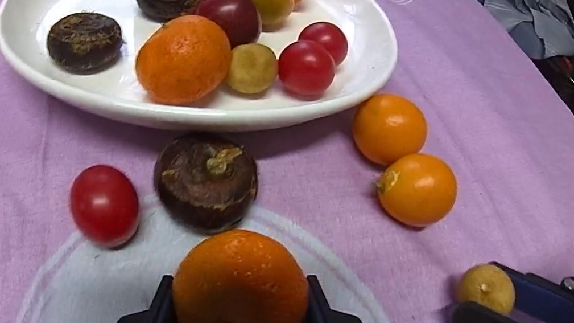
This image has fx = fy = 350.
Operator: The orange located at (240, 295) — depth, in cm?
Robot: about 9.6 centimetres
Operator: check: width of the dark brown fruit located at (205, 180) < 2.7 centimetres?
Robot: no
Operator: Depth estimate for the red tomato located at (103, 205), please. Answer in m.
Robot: about 0.117 metres
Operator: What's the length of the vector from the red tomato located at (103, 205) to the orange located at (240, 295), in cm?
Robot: about 5.8 centimetres
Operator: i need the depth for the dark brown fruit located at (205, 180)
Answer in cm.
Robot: about 13.0 centimetres
